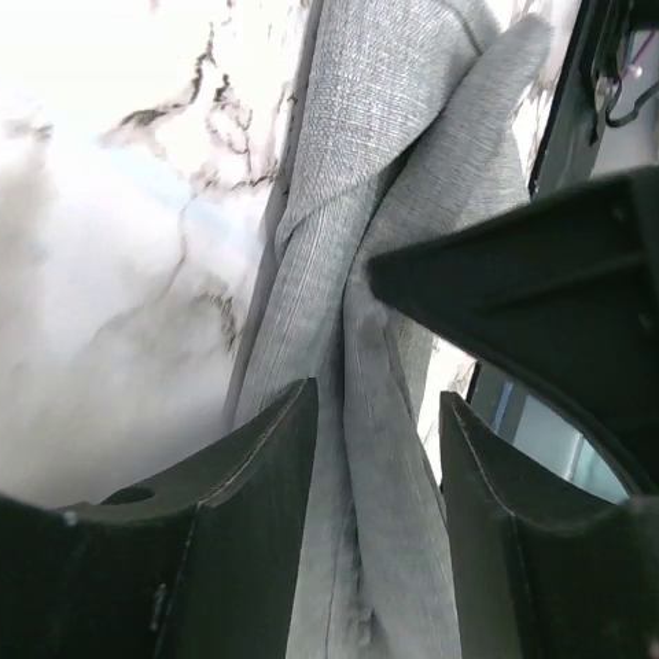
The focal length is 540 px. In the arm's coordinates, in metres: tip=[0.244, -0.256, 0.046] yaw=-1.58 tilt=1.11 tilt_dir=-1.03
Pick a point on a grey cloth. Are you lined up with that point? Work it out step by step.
Grey cloth: at (379, 545)
Where the gripper would land if lowered vertically: (307, 383)
Error right in the image ≈ 0.012 m
Error up in the image ≈ -0.064 m
Image right, in the arm's axes = (cos(yaw), sin(yaw)) = (cos(-1.58), sin(-1.58)) = (-0.009, -1.000)
Image up, in the arm's axes = (-sin(yaw), cos(yaw)) = (1.000, -0.009)
Move = error right × image right + error up × image up = 0.012 × (-0.009, -1.000) + (-0.064) × (1.000, -0.009) = (-0.064, -0.011) m
New position = tip + move = (0.244, -0.256) + (-0.064, -0.011) = (0.180, -0.267) m
Distance to move = √((-0.064)² + (-0.011)²) = 0.065 m
Lined up (within 0.02 m)? 0.065 ≥ 0.02, so no
